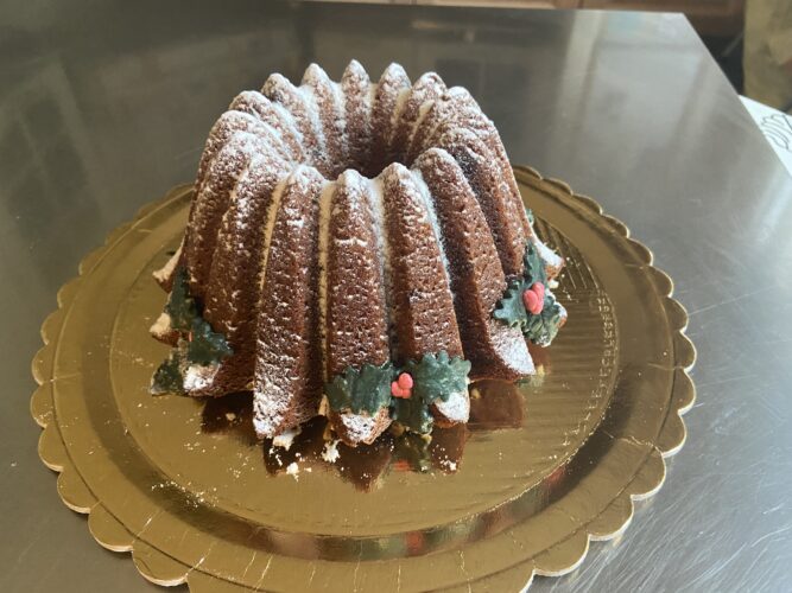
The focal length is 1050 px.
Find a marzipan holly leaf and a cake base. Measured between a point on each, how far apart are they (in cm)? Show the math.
Marzipan holly leaf: pixel (361, 388), depth ~ 55.3 cm
Cake base: pixel (387, 486), depth ~ 57.0 cm
Gap in the image plane ~ 5.7 cm
Depth gap = 57.0 - 55.3 = 1.7 cm
Total distance = sqrt(gap in the image plane**2 + depth gap**2) = sqrt(5.7**2 + 1.7**2) = 5.9 cm
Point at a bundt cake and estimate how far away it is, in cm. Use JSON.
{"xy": [355, 257], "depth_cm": 53.5}
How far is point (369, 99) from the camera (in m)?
0.635
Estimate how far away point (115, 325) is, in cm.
64.5
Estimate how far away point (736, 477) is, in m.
0.601
